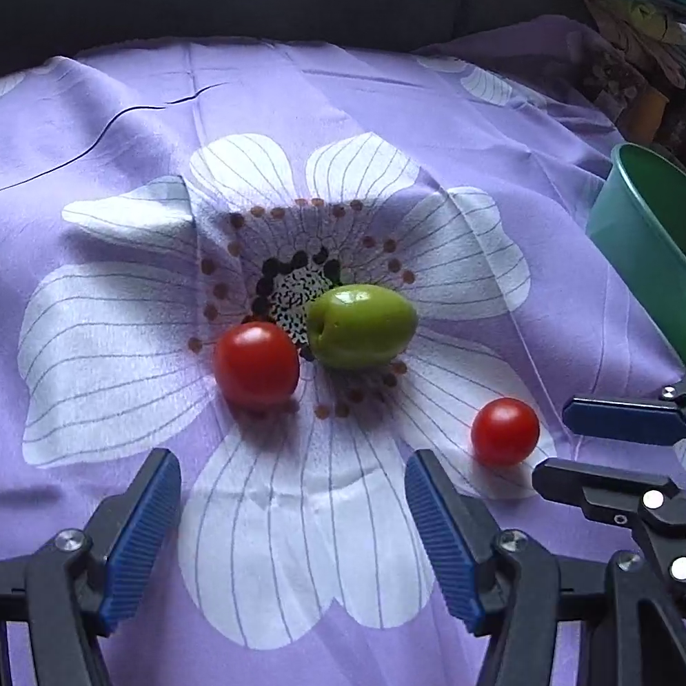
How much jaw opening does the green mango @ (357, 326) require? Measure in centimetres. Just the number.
4.3
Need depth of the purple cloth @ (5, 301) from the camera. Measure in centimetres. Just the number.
13.9
